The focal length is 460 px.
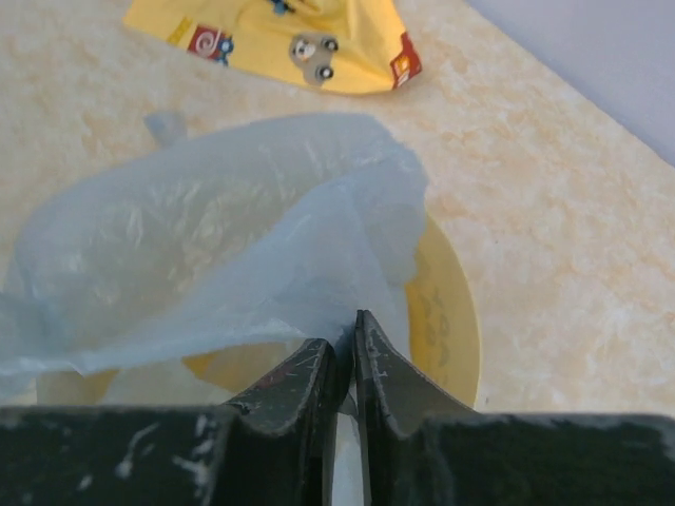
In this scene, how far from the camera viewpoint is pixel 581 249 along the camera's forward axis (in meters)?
0.54

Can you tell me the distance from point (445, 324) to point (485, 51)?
0.45 metres

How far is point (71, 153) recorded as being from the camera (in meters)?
0.50

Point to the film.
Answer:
(229, 242)

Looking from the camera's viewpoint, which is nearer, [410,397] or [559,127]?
[410,397]

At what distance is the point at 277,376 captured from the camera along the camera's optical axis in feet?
0.30

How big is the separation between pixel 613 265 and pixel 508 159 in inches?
7.18

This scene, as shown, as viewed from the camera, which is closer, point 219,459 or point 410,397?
point 219,459

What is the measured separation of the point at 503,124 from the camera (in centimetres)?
56.4

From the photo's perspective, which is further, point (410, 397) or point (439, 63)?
point (439, 63)

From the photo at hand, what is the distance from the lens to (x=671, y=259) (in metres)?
0.55

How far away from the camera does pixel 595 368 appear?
0.51m

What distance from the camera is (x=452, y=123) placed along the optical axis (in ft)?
1.83

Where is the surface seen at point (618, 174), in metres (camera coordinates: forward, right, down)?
(0.567, 0.362, -0.101)

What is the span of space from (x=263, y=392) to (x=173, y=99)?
0.52 metres

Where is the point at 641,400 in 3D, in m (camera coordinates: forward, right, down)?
(0.511, 0.357, 0.172)

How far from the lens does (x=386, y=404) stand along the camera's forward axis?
7.6 centimetres

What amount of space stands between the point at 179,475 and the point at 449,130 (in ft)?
1.87
